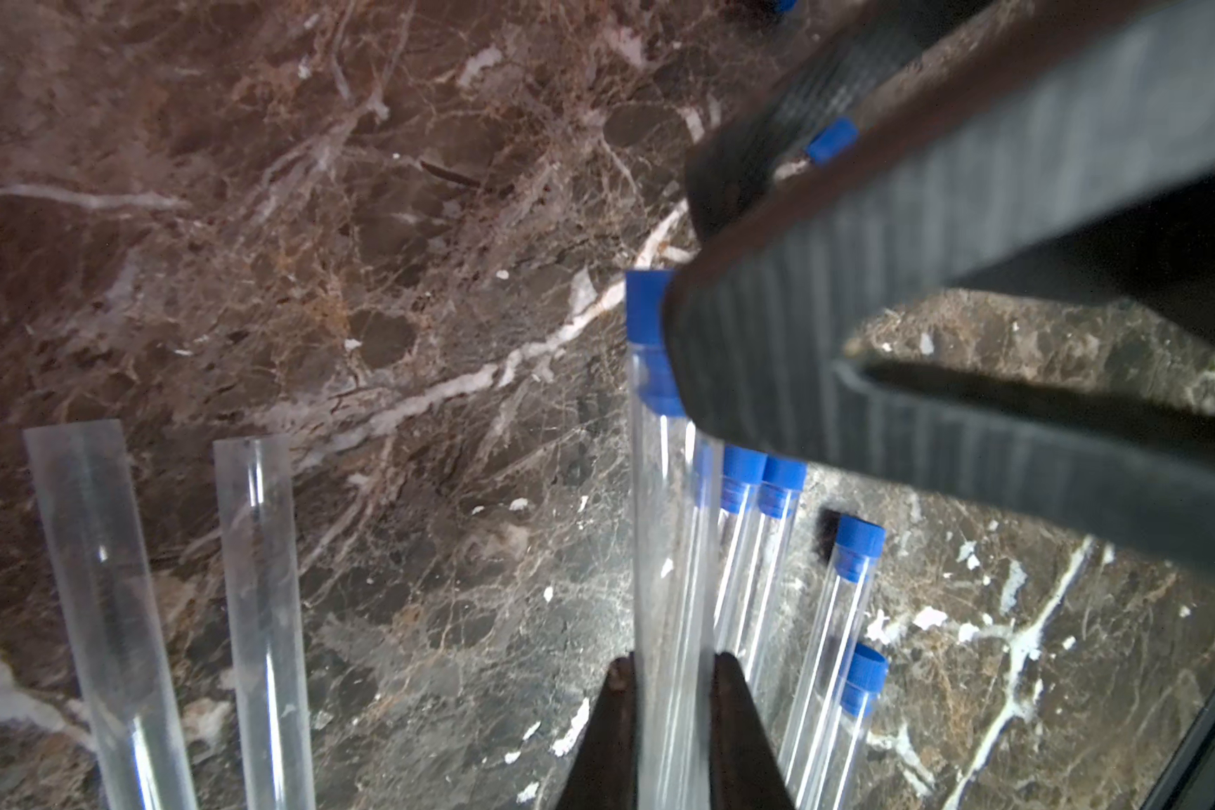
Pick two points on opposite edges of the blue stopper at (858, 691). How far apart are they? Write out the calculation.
Real size ≈ 2.3 cm
Edges: (850, 714), (875, 651)
Apparent size = sqrt((875 - 850)^2 + (714 - 651)^2) = 68 px
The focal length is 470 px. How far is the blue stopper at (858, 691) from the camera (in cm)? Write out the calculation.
Depth = focal length * real size / apparent size = 470 * 2.3 / 68 = 15.9 cm
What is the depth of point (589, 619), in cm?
15.6
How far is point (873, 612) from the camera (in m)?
0.184
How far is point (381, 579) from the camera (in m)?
0.140
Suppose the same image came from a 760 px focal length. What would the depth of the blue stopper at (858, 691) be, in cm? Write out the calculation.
Depth = focal length * real size / apparent size = 760 * 2.3 / 68 = 25.7 cm
